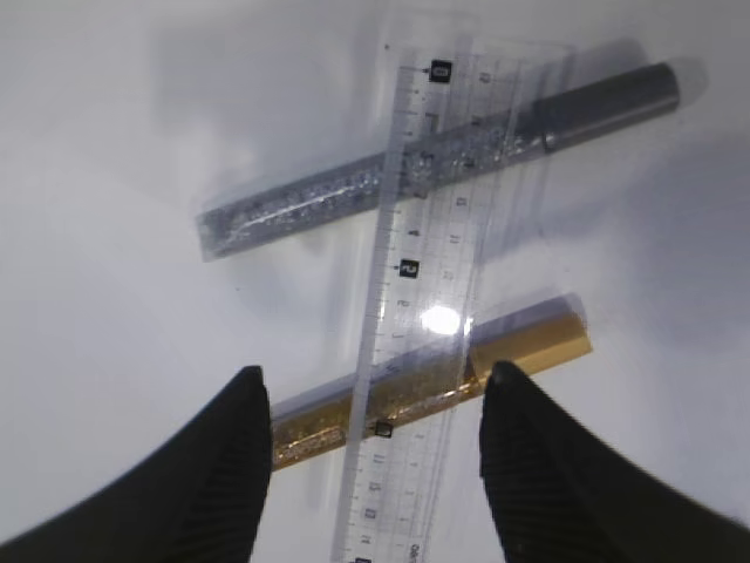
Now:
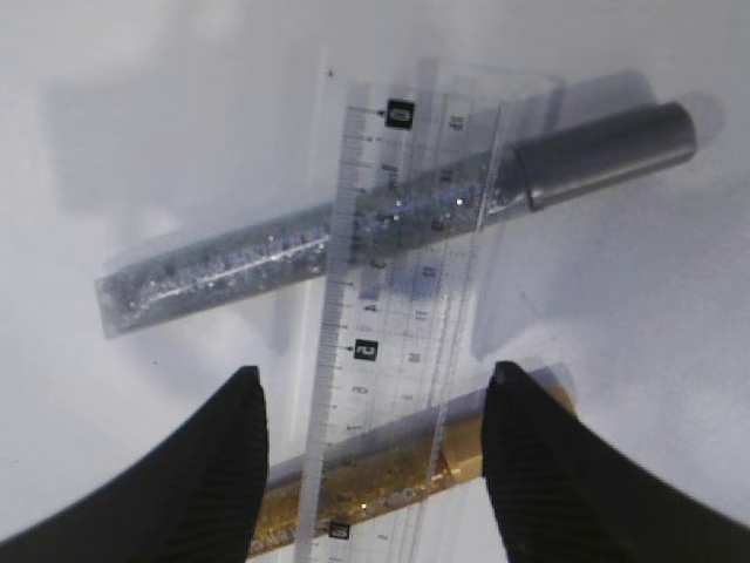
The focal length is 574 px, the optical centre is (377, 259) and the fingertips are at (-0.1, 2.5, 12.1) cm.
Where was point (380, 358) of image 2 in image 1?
[420, 275]
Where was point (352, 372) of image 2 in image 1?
[397, 287]
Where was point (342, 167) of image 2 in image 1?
[394, 114]
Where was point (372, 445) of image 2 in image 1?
[413, 351]
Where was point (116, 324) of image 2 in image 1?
[212, 248]
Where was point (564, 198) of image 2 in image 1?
[573, 142]
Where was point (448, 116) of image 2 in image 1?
[478, 72]
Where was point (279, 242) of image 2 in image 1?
[343, 179]
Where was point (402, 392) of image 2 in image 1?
[438, 305]
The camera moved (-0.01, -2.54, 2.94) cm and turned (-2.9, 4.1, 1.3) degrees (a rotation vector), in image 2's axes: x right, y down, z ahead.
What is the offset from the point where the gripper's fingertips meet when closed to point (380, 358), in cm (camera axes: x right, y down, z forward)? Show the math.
Same point in image 1: (420, 275)
Lens distortion: small
With the camera's turn undone = (420, 275) rotated by (2.9, -4.1, -1.3) degrees = (379, 245)
Parallax in y = 245 − 358 = -113 px
Pixels from centre = 245 − 259 = -14 px
Depth = (focal length × move down − pixels from centre × move ahead) ÷ parallax = (574 × (-2.54) − (-14) × 2.94) ÷ (-113) = (-1457.96 − (-41.16)) ÷ (-113) = -1416.8 ÷ (-113) = 12.5 cm
Right of the camera = (x − centre x) × depth ÷ focal length = (380 − 377) × 12.5 ÷ 574 = 0.1 cm
Down from the camera = (y − centre y) × depth ÷ focal length = (358 − 259) × 12.5 ÷ 574 = 2.2 cm
From the fingertips = (right, down, depth) − fingertips = (0.1, 2.2, 12.5) − (-0.1, 2.5, 12.1) = (0.2, -0.3, 0.4) cm
Is that point where the fingertips would close? maybe
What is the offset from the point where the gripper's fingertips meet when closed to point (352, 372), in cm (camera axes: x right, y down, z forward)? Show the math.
Same point in image 1: (397, 287)
Lens distortion: small
With the camera's turn undone = (397, 287) rotated by (2.9, -4.1, -1.3) degrees = (356, 258)
Parallax in y = 258 − 372 = -114 px
Pixels from centre = 258 − 259 = -1 px
Depth = (focal length × move down − pixels from centre × move ahead) ÷ parallax = (574 × (-2.54) − (-1) × 2.94) ÷ (-114) = (-1457.96 − (-2.94)) ÷ (-114) = -1455.02 ÷ (-114) = 12.8 cm
Right of the camera = (x − centre x) × depth ÷ focal length = (352 − 377) × 12.8 ÷ 574 = -0.6 cm
Down from the camera = (y − centre y) × depth ÷ focal length = (372 − 259) × 12.8 ÷ 574 = 2.5 cm
From the fingertips = (right, down, depth) − fingertips = (-0.6, 2.5, 12.8) − (-0.1, 2.5, 12.1) = (-0.5, 0.0, 0.7) cm
Is that point where the fingertips would close? maybe
